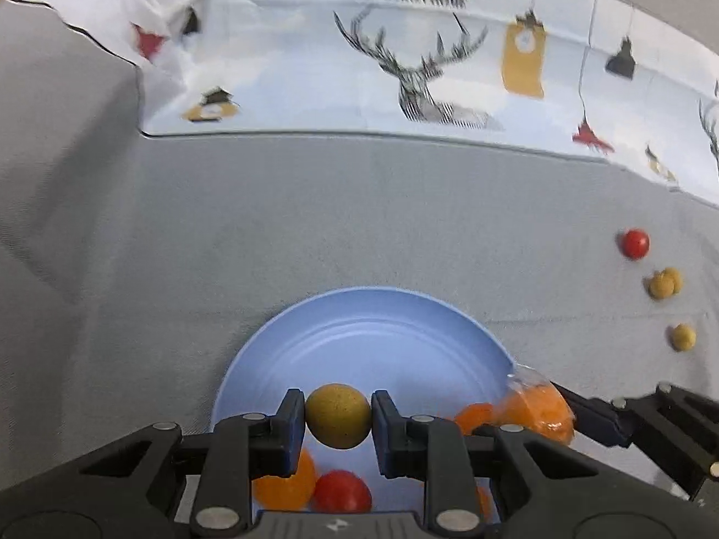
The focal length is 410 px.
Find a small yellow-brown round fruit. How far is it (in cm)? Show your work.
Position in the image: (339, 416)
Edges: (338, 383), (338, 449)
Size in the image = 449 − 383 = 66 px
Physical size ≈ 2.2 cm
Distance = focal length × physical size / size in the image = 410 × 2.2 / 66 = 13.7 cm
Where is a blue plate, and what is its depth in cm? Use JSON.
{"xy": [369, 329], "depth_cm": 26.1}
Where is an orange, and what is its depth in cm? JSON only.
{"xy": [539, 412], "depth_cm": 16.3}
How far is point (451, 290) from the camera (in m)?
0.30
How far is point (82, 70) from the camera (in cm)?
22.9
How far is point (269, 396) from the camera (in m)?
0.23
